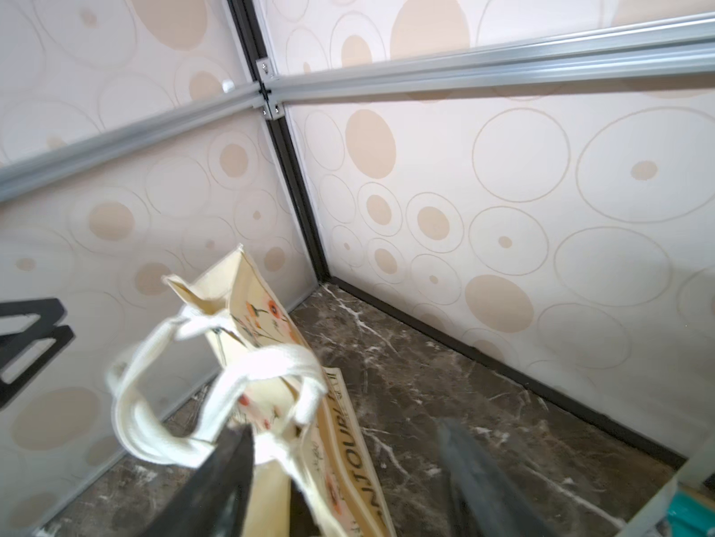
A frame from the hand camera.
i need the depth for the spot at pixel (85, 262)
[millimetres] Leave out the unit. 440
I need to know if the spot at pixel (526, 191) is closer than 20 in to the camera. Yes.
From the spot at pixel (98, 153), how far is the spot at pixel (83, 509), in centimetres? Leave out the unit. 51.1
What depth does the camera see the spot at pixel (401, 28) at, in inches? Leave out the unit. 14.0
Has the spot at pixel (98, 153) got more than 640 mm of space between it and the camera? No.
